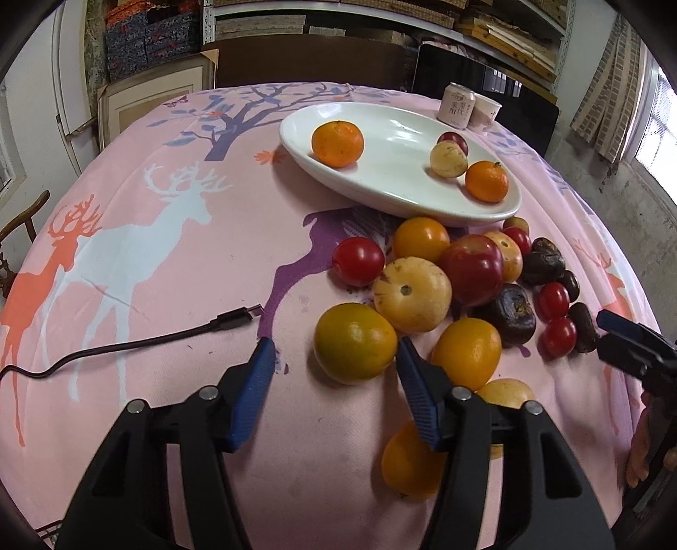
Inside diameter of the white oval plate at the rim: 25 centimeters
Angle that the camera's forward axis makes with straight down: 39 degrees
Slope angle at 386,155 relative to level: 2 degrees
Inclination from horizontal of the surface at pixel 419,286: 32 degrees
